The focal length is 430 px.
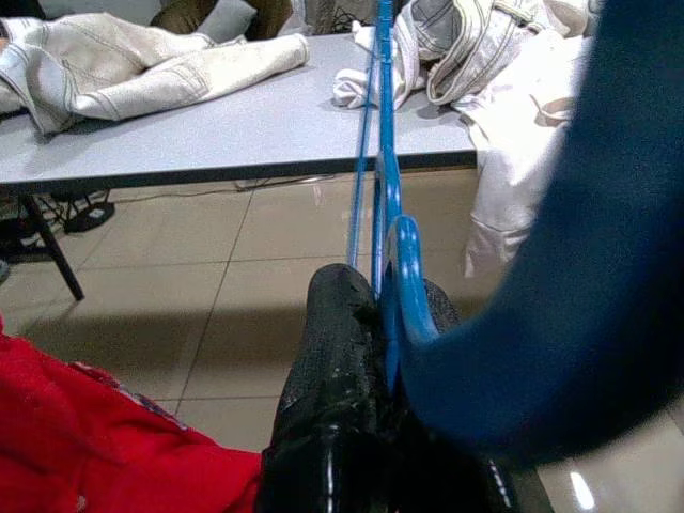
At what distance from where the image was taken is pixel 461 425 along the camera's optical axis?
0.197 ft

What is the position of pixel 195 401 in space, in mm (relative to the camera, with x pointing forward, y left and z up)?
(950, 325, -327)

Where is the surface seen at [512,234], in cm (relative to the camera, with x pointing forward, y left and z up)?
(40.5, -15.8, 1.6)

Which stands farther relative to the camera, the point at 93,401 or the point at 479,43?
the point at 479,43

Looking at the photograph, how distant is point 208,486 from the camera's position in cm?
34.0

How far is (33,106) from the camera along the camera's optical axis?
1.526ft

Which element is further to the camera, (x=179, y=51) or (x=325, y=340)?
(x=179, y=51)

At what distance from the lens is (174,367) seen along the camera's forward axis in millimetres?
1033

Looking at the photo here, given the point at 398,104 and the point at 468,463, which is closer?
the point at 468,463

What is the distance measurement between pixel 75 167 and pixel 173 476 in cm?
31.5

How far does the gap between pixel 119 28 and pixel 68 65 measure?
16.1 cm

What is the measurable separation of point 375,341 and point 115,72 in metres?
0.65

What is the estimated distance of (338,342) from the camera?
6.7 cm

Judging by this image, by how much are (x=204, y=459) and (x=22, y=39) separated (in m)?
0.46

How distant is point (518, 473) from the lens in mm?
63

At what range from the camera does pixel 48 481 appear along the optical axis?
0.29 m

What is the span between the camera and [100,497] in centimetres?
29.9

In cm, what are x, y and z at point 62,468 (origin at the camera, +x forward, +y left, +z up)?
(29.4, 19.0, -14.7)

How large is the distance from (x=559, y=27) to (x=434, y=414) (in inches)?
20.54

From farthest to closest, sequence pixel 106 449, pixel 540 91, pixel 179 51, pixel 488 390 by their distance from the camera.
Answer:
pixel 179 51 → pixel 540 91 → pixel 106 449 → pixel 488 390

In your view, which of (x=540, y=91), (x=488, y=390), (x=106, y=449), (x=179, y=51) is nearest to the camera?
(x=488, y=390)

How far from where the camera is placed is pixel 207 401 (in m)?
0.95
